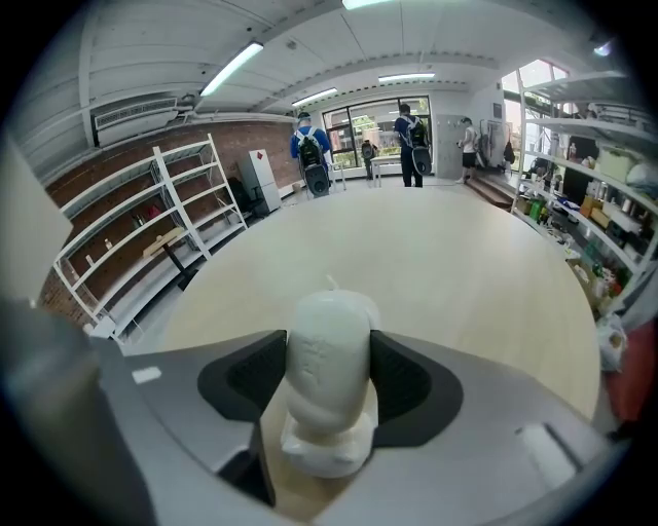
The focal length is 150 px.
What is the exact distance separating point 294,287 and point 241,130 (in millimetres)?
4944

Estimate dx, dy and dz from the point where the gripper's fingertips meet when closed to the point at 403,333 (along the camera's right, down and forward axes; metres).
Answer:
(0.093, 0.035, 0.055)

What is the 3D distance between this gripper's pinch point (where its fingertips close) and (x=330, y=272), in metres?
0.174

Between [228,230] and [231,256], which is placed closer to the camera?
[231,256]

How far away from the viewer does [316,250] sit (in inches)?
13.98

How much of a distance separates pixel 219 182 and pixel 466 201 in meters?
4.086

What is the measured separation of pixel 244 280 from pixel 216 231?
3.578 metres

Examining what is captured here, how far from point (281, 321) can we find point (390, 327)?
0.488ft

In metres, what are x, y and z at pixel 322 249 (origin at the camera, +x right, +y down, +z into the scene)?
(-0.017, -0.020, 0.352)

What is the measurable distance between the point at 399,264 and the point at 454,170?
5396 mm

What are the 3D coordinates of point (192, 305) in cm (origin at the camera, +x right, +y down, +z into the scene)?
(-30.2, 10.5, 27.0)

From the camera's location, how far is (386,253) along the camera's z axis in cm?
29.3

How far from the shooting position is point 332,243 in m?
0.363

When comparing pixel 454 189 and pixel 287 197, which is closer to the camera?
pixel 454 189

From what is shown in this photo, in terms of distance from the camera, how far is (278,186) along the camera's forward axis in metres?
4.601

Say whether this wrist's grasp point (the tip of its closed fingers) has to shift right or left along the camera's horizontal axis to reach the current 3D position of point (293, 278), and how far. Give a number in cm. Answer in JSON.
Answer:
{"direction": "left", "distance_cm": 6.1}

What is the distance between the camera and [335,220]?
482 mm

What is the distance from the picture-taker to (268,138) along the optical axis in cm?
393.1

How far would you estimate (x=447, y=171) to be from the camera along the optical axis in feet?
11.714

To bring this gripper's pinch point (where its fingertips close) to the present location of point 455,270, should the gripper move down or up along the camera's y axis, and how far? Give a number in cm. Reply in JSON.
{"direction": "up", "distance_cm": 3.2}

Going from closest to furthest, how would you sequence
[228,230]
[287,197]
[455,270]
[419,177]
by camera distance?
[455,270]
[419,177]
[228,230]
[287,197]

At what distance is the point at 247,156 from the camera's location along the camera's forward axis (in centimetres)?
292.5

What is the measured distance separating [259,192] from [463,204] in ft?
12.803

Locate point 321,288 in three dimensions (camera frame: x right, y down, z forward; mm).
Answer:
(-14, 49, 250)

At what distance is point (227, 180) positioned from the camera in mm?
2974

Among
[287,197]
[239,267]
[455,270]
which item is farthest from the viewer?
[287,197]

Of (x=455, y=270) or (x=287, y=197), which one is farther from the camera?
(x=287, y=197)
